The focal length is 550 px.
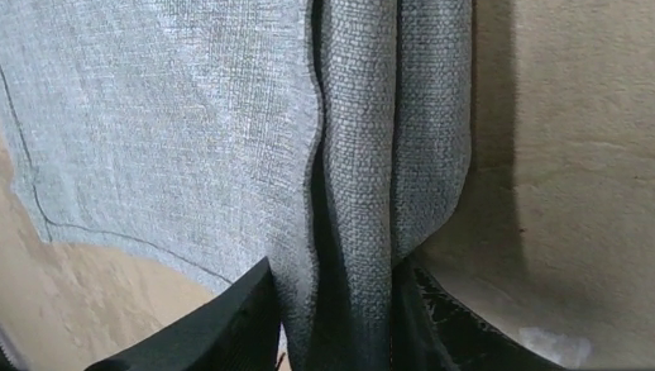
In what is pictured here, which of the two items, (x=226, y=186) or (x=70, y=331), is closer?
(x=226, y=186)

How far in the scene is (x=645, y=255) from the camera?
0.109 meters

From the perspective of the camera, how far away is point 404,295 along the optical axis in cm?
11.5

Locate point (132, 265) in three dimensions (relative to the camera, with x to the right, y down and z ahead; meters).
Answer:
(-0.088, 0.036, 0.255)

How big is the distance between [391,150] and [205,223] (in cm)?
9.6

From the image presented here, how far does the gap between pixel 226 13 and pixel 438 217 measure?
7.2 centimetres

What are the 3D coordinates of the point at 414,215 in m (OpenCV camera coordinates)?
(0.020, 0.007, 0.124)

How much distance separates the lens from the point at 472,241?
0.134 metres

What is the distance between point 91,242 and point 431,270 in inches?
7.22

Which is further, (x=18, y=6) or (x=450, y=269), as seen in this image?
(x=18, y=6)

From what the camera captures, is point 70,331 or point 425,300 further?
point 70,331

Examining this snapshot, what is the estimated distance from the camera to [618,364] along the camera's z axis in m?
0.123

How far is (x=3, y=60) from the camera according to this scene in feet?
0.786

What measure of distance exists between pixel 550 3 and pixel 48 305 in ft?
1.138

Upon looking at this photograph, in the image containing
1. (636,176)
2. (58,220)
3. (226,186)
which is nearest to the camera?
(636,176)

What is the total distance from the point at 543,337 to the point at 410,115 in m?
0.066

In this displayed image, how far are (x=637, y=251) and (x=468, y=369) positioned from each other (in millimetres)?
59

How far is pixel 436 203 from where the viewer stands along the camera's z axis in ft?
0.408

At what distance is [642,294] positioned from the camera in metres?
0.112

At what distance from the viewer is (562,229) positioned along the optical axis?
11.8cm

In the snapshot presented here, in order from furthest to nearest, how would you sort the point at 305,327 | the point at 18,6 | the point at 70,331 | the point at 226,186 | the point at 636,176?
the point at 70,331
the point at 18,6
the point at 226,186
the point at 305,327
the point at 636,176

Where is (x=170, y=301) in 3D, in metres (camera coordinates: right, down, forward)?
(-0.069, 0.051, 0.248)

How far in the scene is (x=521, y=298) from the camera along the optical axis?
13.2 centimetres
